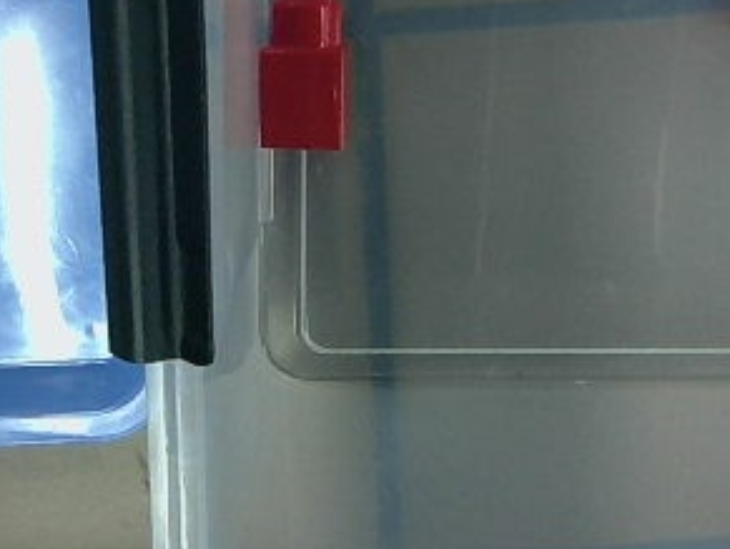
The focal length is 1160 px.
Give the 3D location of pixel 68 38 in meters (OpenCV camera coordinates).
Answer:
(-0.117, -0.093, 0.447)

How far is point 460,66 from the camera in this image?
0.459 meters

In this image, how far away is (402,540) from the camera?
1.701ft

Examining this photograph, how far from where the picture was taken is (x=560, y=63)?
462 millimetres

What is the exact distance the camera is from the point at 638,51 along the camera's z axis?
18.22 inches

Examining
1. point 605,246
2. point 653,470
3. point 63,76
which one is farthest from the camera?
point 653,470

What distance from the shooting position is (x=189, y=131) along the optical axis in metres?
0.277

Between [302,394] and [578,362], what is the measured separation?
0.116m

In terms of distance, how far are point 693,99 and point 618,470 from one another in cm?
16.2

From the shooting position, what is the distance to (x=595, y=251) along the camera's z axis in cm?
48.6

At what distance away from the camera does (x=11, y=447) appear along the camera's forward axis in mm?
494

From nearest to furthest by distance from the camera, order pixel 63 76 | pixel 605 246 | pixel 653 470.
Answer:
pixel 63 76 < pixel 605 246 < pixel 653 470

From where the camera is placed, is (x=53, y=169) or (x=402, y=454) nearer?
(x=53, y=169)

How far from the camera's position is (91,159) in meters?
0.461

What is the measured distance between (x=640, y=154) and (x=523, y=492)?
0.505ft

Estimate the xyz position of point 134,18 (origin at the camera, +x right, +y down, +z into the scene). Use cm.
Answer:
(-5.5, -6.1, 26.9)

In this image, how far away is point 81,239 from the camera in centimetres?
47.0

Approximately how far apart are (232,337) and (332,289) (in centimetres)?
16.6

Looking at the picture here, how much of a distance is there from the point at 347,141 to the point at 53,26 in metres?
0.125

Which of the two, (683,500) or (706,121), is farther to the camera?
(683,500)

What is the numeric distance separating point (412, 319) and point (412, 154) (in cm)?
7.0

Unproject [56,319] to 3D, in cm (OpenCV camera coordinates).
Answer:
(-12.9, 1.9, 47.9)
